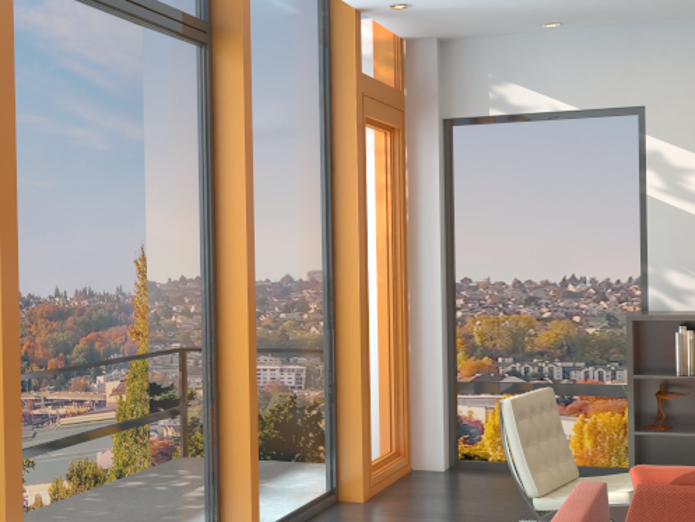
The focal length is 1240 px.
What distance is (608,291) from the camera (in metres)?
9.02

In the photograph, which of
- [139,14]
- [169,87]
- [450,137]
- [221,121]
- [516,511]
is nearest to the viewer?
[139,14]

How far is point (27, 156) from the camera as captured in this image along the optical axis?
4499mm

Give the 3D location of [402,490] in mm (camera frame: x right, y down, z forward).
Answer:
(359, 1535, 8384)

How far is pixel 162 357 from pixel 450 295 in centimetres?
405

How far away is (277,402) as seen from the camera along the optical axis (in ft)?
23.1

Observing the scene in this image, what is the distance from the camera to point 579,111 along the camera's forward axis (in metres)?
9.04

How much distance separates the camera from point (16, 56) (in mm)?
4438

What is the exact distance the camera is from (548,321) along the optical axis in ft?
30.0

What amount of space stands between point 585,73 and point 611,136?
480 millimetres

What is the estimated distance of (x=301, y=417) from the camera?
7428 millimetres

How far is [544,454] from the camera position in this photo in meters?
6.55

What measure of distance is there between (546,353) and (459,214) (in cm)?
118

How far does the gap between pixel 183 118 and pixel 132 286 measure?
98 cm

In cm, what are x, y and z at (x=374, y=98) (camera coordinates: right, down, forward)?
(17, -108, 836)

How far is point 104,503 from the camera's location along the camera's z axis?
5.03 m

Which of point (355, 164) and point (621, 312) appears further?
point (621, 312)

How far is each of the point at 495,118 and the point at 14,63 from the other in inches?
209

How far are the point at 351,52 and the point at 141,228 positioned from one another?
2.97m

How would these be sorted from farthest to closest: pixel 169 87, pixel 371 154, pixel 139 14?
pixel 371 154, pixel 169 87, pixel 139 14

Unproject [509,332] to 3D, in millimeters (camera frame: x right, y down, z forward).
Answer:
(1167, 519, 9217)

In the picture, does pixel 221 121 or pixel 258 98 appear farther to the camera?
pixel 258 98
